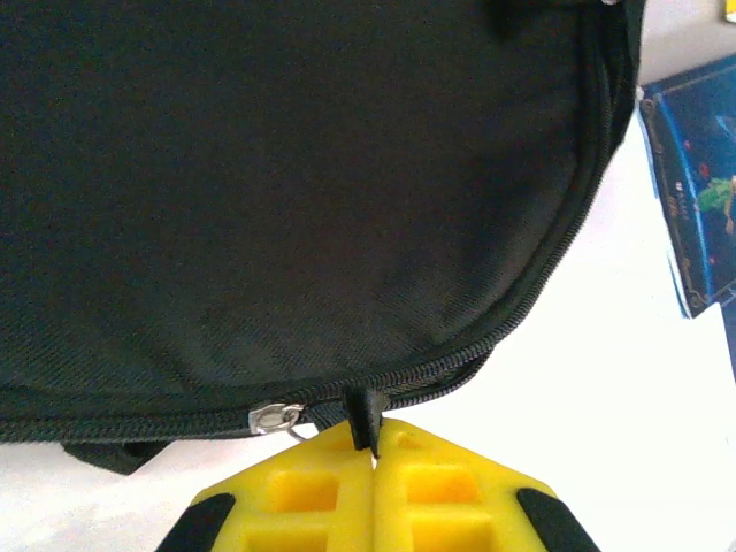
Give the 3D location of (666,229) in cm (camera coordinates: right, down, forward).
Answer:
(19.3, -2.9, 29.2)

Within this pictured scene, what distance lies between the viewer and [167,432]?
119 millimetres

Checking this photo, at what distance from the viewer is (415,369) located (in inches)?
5.49

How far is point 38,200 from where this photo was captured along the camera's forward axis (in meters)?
0.138

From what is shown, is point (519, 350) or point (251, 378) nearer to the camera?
point (251, 378)

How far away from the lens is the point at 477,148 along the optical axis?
0.619ft

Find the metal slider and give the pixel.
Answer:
(276, 418)

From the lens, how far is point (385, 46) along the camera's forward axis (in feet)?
0.632

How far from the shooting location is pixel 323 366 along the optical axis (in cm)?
14.5

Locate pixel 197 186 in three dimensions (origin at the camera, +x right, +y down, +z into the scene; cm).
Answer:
(-6.0, -3.0, 15.7)

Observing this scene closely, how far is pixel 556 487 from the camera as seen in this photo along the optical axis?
0.268 m

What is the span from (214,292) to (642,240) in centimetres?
26.1

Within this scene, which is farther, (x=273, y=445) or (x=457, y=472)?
(x=273, y=445)

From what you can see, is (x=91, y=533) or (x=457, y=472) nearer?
(x=457, y=472)

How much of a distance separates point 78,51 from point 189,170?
0.168 ft

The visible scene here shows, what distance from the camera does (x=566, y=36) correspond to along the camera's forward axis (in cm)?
22.8

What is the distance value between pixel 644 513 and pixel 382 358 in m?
0.284

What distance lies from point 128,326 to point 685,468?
381 millimetres
